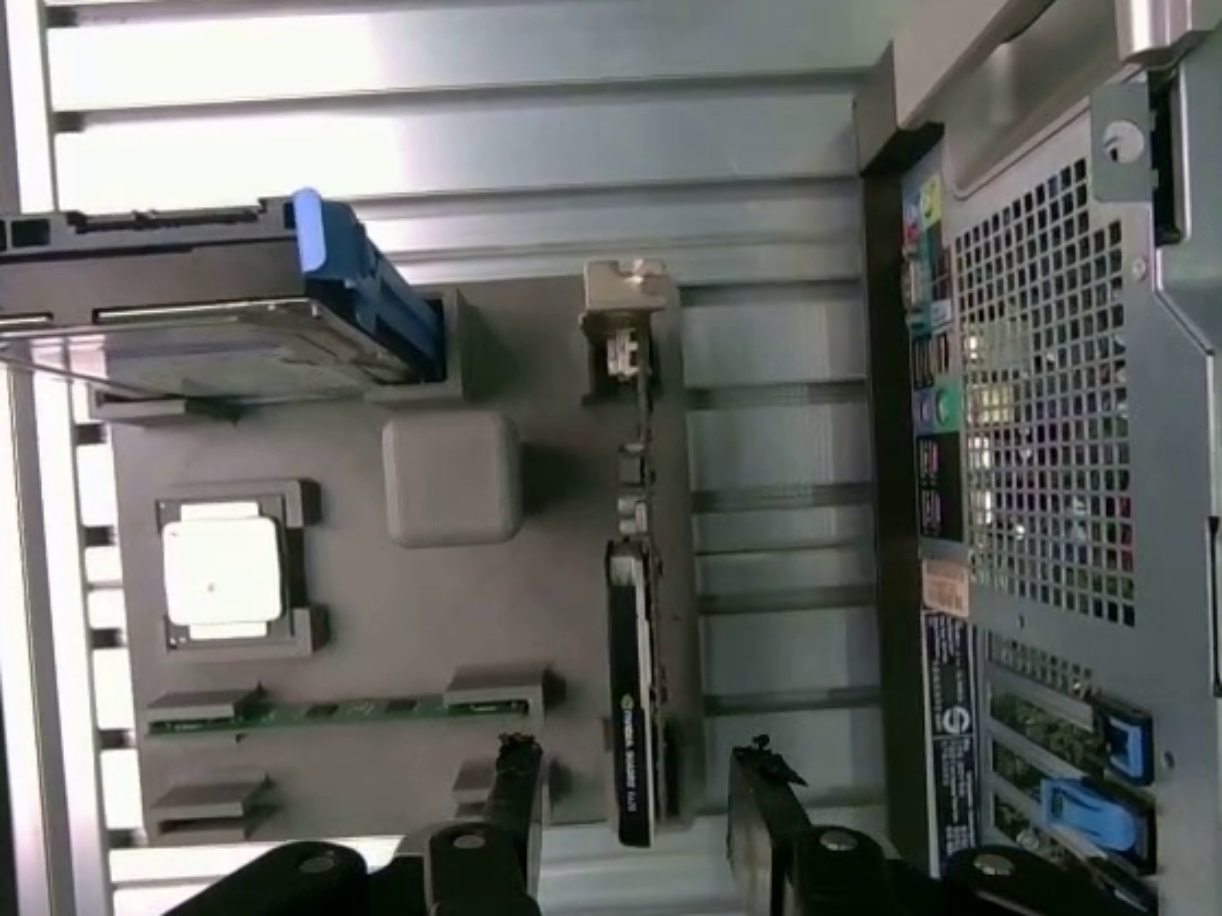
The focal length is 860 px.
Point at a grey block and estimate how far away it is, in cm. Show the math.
Location: (453, 486)
Edges: (448, 412), (456, 545)
Size in pixels = √((456 - 448)² + (545 - 412)²) = 133 px
Actual size ≈ 2.9 cm
Depth = focal length × actual size / size in pixels = 860 × 2.9 / 133 = 18.8 cm
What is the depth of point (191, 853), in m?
0.337
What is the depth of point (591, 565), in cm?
33.0
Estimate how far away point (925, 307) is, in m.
0.299
